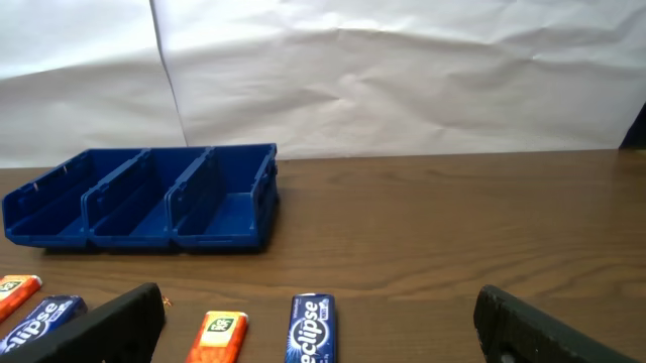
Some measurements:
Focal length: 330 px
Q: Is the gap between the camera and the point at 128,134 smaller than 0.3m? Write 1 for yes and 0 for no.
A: 0
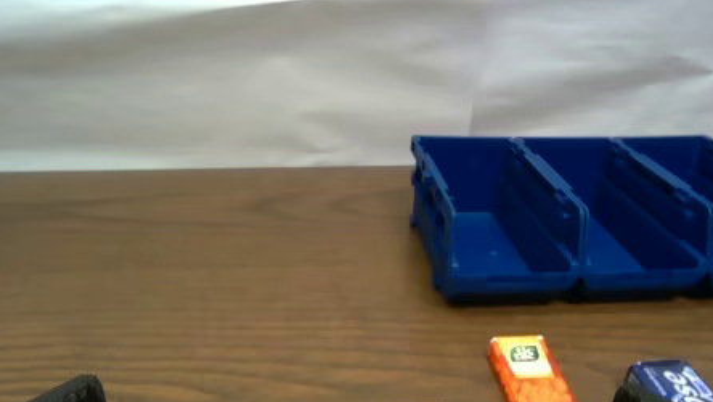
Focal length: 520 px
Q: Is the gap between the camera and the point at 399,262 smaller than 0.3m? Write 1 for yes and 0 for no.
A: 0
